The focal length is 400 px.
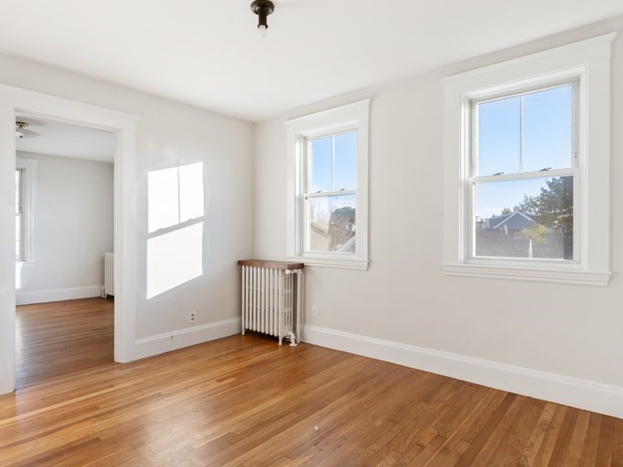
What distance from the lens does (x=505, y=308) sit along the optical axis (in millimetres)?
3136

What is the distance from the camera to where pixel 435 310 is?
3.49m

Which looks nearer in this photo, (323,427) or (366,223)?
(323,427)

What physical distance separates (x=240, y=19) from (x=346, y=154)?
196 centimetres

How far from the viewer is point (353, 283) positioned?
406 cm

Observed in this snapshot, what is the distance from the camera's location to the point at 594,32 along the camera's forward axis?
2.80m

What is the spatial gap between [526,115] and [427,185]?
0.90 metres

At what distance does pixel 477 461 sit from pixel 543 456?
385mm

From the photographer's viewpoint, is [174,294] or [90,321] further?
[90,321]

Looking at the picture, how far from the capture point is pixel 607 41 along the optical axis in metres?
2.73

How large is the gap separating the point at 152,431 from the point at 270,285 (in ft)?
7.36

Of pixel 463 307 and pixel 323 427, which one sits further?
pixel 463 307

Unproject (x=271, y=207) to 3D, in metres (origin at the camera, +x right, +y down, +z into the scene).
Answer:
(-0.50, -0.32, 4.83)

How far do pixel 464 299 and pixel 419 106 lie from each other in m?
1.73

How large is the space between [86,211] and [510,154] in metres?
7.30

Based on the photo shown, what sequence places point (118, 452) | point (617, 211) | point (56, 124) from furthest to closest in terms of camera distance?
point (56, 124) → point (617, 211) → point (118, 452)

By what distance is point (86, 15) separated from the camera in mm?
2511

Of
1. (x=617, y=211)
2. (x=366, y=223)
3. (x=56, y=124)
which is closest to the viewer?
(x=617, y=211)

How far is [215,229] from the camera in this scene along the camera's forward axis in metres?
4.59

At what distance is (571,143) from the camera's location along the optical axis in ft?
9.71

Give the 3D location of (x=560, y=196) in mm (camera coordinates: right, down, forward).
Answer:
(1814, -271, 2994)

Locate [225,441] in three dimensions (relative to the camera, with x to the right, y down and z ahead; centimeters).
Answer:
(-51, 122, 228)

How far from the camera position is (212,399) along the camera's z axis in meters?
2.87
